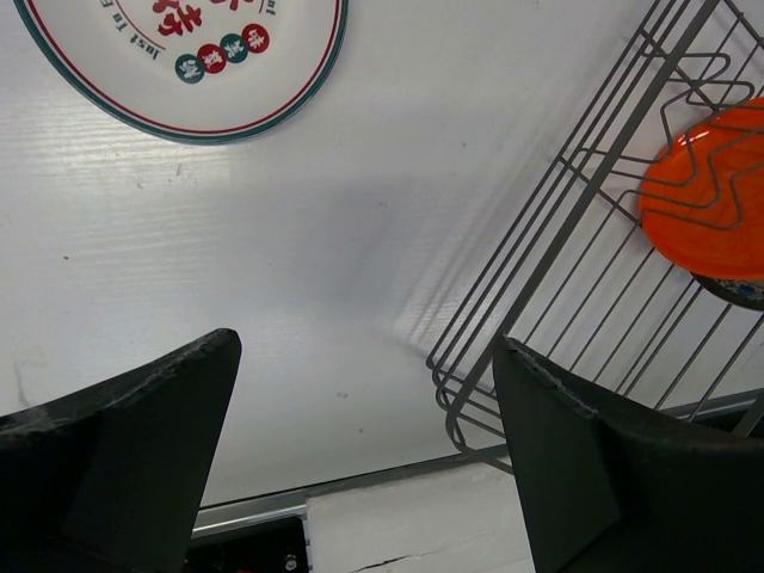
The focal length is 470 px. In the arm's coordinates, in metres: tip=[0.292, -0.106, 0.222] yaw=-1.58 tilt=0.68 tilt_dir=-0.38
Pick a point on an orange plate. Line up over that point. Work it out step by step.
Orange plate: pixel (704, 191)
Going straight down, the gripper lands at: (296, 243)
Error right in the picture: about 0.320 m
Error up in the picture: about 0.039 m
Picture right, in the arm's axes = (cos(yaw), sin(yaw)) = (cos(-1.58), sin(-1.58)) = (-0.009, -1.000)
Picture up, in the arm's axes = (-sin(yaw), cos(yaw)) = (1.000, -0.009)
Move = error right * picture right + error up * picture up = 0.320 * (-0.009, -1.000) + 0.039 * (1.000, -0.009) = (0.036, -0.320) m
Goal = tip + move = (0.292, -0.106) + (0.036, -0.320) = (0.328, -0.426) m
Length of the move = sqrt(0.036^2 + (-0.320)^2) = 0.322 m
Lined up already (within 0.02 m)? 0.322 >= 0.02, so no
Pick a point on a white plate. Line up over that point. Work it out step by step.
White plate: pixel (179, 60)
Going straight down, the gripper lands at: (296, 243)
Error right in the picture: about -0.067 m
Error up in the picture: about 0.116 m
Picture right, in the arm's axes = (cos(yaw), sin(yaw)) = (cos(-1.58), sin(-1.58)) = (-0.009, -1.000)
Picture up, in the arm's axes = (-sin(yaw), cos(yaw)) = (1.000, -0.009)
Move = error right * picture right + error up * picture up = -0.067 * (-0.009, -1.000) + 0.116 * (1.000, -0.009) = (0.117, 0.066) m
Goal = tip + move = (0.292, -0.106) + (0.117, 0.066) = (0.409, -0.040) m
Length of the move = sqrt(0.117^2 + 0.066^2) = 0.134 m
Lined up already (within 0.02 m)? 0.134 >= 0.02, so no
